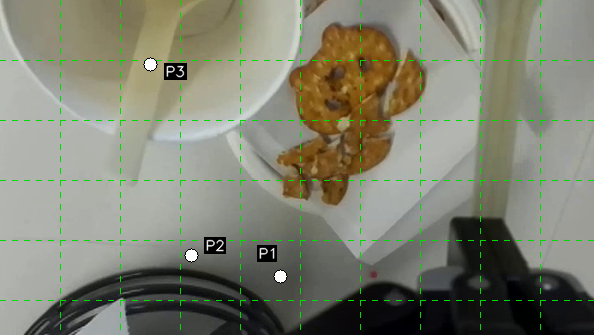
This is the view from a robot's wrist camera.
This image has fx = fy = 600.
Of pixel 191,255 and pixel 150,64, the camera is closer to pixel 150,64.
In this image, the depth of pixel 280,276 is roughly 14.5 inches.
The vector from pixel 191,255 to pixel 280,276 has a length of 2.2 inches.
